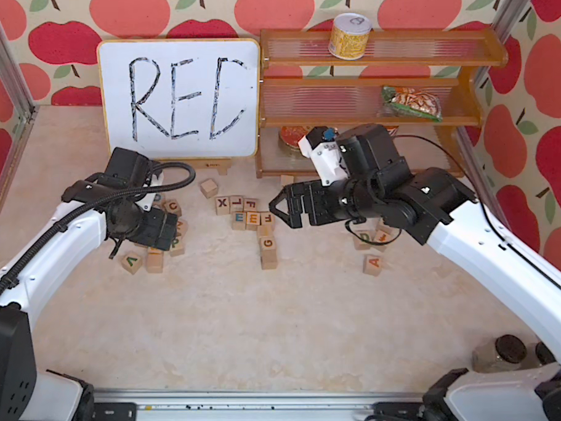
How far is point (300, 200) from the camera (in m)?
0.669
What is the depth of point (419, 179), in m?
0.542
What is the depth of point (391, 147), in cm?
57.5
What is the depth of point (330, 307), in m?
0.884
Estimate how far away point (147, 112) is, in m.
1.011
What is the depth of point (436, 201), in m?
0.516
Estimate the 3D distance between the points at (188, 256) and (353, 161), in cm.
48.4
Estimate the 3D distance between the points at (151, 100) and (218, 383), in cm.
57.5
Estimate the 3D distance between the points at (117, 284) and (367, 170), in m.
0.572
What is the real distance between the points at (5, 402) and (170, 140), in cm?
66.6
